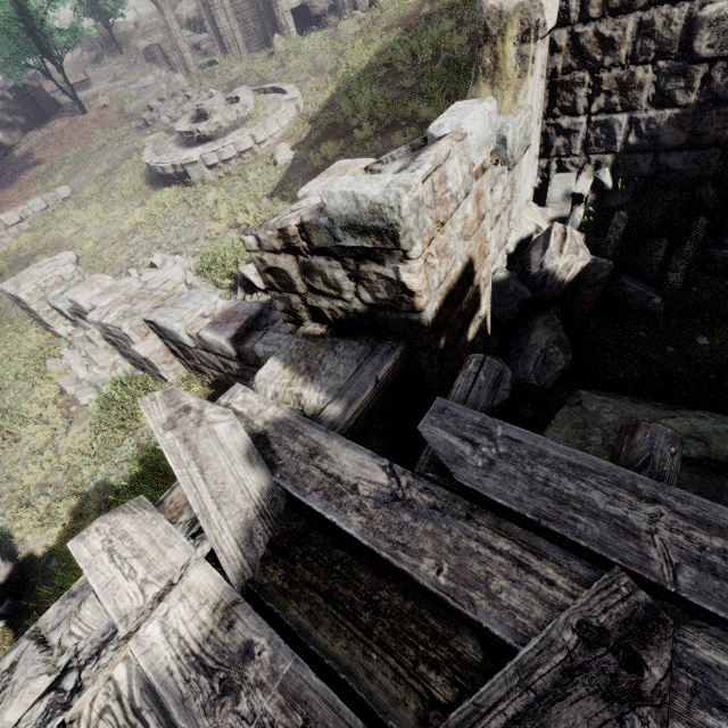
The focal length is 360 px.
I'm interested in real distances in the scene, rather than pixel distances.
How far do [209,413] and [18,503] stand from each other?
24.4ft

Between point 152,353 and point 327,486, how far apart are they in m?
5.72

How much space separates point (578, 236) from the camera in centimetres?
452

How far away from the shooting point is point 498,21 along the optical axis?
407 cm

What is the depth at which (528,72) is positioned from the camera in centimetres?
415

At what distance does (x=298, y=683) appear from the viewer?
3.93 feet

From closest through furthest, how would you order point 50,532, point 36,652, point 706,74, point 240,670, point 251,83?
point 240,670, point 36,652, point 706,74, point 50,532, point 251,83

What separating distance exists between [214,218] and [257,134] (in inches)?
139

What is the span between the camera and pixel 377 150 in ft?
30.7

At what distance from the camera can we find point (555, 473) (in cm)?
149

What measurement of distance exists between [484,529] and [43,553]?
7327mm

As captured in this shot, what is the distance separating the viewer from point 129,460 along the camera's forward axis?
6.25m

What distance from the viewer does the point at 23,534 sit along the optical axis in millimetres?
6023

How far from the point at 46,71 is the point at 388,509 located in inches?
1352

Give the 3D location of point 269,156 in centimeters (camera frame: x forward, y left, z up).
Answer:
(1170, 305, 667)

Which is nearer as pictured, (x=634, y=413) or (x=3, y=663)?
(x=3, y=663)

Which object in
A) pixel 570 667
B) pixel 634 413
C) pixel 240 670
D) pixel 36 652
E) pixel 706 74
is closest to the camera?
pixel 570 667

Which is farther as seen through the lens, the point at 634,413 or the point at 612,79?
the point at 612,79

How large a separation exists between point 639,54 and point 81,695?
6877 millimetres

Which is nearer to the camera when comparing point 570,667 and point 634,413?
point 570,667

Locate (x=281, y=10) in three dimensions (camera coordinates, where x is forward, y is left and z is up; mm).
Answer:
(19750, 4475, 19164)

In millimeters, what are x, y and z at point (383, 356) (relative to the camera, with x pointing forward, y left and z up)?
(2295, -126, 47)

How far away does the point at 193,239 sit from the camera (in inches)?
401
